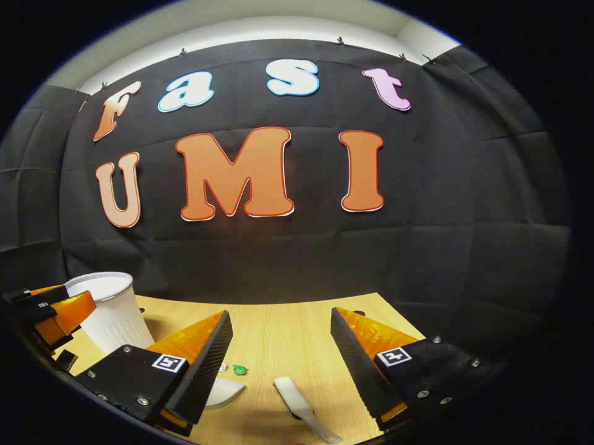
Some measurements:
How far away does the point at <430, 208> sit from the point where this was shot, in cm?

About 67 cm

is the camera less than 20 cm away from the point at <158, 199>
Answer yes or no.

No

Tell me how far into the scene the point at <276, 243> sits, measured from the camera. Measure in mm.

About 576 mm

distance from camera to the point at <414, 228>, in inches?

About 26 in

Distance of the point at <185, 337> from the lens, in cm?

About 9 cm

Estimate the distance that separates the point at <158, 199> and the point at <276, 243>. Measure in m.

About 0.38 m

